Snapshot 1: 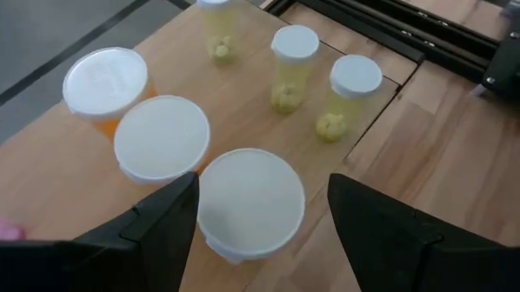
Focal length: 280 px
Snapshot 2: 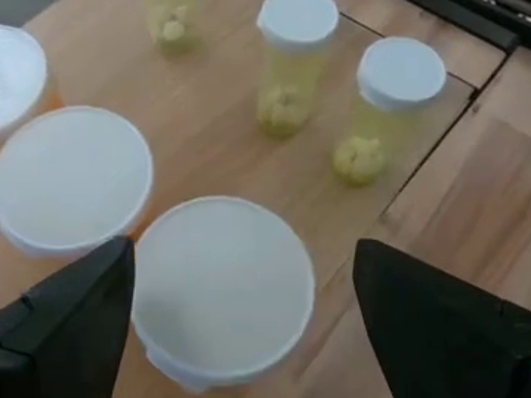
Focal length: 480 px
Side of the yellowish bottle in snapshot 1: right.
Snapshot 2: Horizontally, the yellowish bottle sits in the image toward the right.
